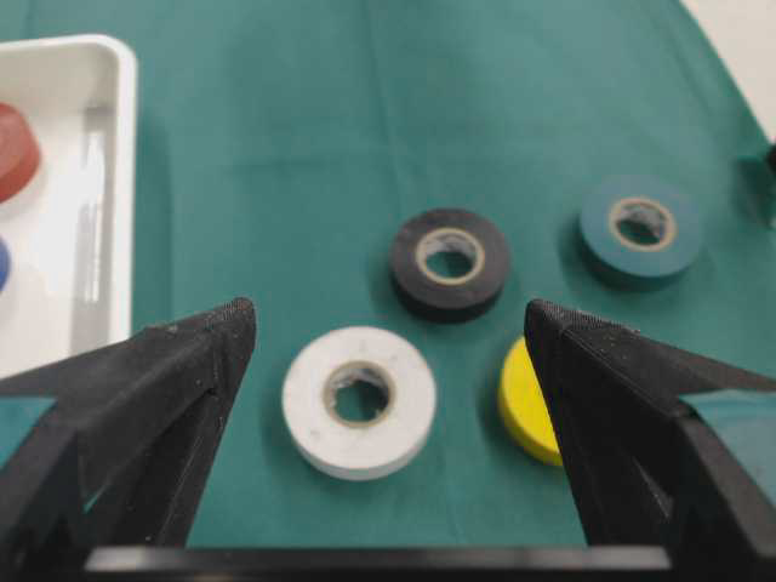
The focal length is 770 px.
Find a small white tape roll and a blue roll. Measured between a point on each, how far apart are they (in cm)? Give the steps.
Small white tape roll: pixel (357, 451), depth ≈ 37.5 cm
Blue roll: pixel (643, 235), depth ≈ 46.6 cm
Offset across the image ≈ 20.3 cm
Depth offset = 46.6 - 37.5 = 9.1 cm
Distance = √(offset across the image² + depth offset²) = √(20.3² + 9.1²) = 22.2 cm
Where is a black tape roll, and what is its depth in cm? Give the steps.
Position in the image: (449, 300)
Opposite edges: (392, 265), (508, 265)
Apparent span = 508 - 392 = 116 px
Actual span ≈ 6.5 cm
Depth = focal length · actual span / apparent span = 770 · 6.5 / 116 = 43.1 cm
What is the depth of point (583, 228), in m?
0.448
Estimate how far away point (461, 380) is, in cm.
41.6
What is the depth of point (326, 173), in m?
0.487
